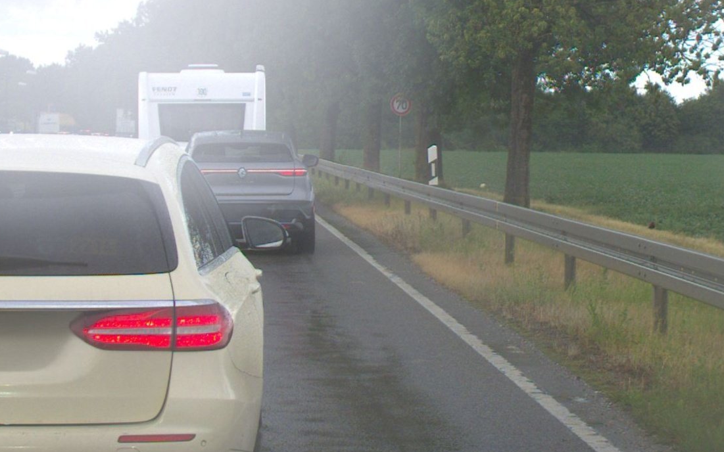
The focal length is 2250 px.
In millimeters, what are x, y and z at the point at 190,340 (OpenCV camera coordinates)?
(-536, 355, 7036)

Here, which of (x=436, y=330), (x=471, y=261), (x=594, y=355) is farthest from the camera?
(x=471, y=261)

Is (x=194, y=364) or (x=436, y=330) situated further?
(x=436, y=330)

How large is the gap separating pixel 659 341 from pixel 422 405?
271cm

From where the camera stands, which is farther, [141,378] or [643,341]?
[643,341]

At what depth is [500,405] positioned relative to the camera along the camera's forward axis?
40.5 ft

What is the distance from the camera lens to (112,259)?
703cm

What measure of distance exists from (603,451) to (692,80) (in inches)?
1273

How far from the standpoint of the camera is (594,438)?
11288 mm

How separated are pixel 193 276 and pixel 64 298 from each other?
43cm

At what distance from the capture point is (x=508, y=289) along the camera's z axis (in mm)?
20141

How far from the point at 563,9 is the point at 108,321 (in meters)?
36.7

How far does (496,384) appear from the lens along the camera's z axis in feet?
44.2

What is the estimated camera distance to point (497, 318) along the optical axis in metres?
17.9

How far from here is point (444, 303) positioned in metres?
19.5

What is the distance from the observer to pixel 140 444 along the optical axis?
274 inches

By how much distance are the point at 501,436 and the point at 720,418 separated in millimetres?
1142

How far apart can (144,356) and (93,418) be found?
0.82ft

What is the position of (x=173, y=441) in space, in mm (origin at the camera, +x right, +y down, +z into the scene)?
(-583, 665, 6990)

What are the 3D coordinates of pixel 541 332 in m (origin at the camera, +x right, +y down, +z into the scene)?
(1.32, 0.78, 16.71)

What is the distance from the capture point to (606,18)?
50.0m

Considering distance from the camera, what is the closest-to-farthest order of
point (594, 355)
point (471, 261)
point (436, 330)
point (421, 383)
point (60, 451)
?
1. point (60, 451)
2. point (421, 383)
3. point (594, 355)
4. point (436, 330)
5. point (471, 261)

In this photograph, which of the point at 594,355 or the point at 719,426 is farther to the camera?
the point at 594,355
